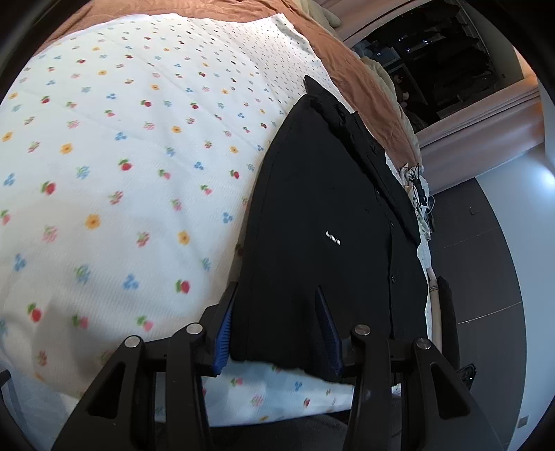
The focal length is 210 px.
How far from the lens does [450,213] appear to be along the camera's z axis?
1.508m

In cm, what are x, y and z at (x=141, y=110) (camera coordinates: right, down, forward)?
(-8.6, -7.9, 9.8)

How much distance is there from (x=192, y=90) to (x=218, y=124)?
0.043 meters

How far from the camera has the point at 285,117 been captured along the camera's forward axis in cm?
22.8

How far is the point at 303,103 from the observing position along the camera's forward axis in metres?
0.270

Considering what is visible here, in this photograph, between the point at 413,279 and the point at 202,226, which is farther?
the point at 413,279

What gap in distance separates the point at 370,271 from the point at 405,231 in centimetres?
28.6

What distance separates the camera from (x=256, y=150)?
17.0cm

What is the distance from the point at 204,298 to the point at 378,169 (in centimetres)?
45.9

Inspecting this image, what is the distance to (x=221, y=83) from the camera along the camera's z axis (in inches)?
6.56

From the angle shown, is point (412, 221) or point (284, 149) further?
point (412, 221)

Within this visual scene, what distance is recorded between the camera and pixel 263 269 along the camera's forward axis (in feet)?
0.396

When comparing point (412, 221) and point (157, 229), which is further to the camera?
point (412, 221)

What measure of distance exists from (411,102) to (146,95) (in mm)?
2605

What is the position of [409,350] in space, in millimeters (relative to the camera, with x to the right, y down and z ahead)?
(53, 46, 63)

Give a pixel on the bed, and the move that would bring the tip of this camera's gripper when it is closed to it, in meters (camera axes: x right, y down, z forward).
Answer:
[114,180], offset (-0.078, -0.061, -0.051)

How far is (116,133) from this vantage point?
3.29 inches

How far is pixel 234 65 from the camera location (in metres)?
0.199

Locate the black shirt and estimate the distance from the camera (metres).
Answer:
(322, 215), 0.190 metres
